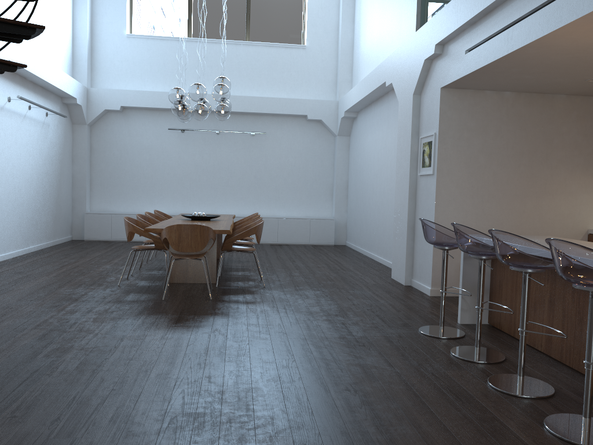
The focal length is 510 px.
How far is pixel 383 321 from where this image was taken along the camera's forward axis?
16.2 feet

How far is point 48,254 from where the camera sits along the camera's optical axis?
888cm

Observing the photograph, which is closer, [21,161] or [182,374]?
[182,374]

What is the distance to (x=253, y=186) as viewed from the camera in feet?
39.7

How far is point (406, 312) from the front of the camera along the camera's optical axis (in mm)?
5326

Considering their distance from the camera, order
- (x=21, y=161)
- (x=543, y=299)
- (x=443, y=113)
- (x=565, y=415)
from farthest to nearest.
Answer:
(x=21, y=161) → (x=443, y=113) → (x=543, y=299) → (x=565, y=415)

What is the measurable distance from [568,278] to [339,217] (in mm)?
9466

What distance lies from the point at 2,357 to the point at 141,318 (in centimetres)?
133

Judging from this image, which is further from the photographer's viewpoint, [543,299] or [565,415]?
[543,299]

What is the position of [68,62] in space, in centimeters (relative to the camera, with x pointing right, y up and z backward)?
(-484, 339, -1090)

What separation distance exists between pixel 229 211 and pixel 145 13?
4.98m

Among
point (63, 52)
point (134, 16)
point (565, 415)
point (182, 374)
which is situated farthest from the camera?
point (134, 16)

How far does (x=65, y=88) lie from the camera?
9.84 m

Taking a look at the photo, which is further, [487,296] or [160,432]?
[487,296]

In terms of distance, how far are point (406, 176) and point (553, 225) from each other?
1.92m

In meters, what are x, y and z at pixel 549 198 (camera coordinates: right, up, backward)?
(3.13, 0.30, -6.35)

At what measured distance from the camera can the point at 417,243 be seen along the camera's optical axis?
6.75 metres

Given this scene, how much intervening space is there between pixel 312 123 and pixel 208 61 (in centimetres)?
277

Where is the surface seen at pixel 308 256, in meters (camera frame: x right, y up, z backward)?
(0.23, -0.65, -9.67)

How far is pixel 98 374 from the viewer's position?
3.31 m

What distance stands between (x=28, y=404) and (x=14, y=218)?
6545mm

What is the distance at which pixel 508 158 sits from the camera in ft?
20.5

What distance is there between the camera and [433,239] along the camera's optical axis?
4.41 metres
